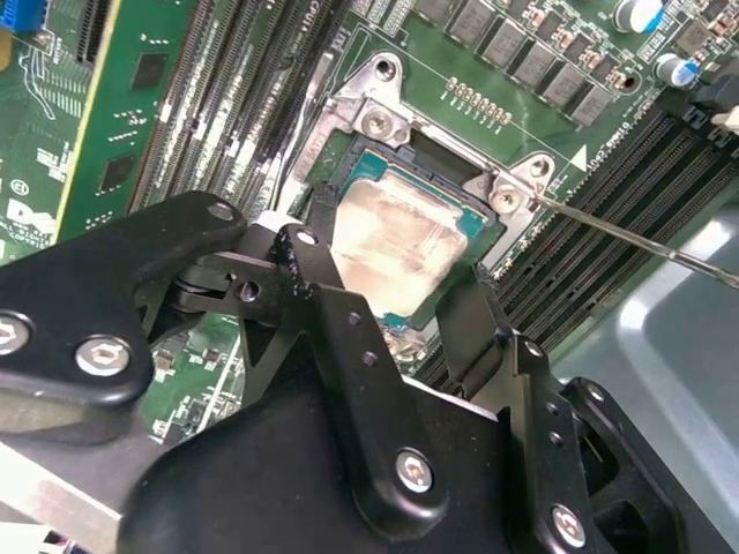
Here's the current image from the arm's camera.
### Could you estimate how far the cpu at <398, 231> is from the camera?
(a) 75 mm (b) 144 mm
(b)

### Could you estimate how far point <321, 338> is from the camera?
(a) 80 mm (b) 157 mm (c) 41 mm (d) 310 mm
(a)

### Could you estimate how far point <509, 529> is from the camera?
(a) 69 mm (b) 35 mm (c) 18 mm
(a)

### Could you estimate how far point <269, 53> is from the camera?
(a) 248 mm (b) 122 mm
(b)

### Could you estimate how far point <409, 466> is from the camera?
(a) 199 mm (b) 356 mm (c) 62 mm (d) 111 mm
(c)

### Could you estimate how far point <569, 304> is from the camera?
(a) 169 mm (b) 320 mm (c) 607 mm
(a)

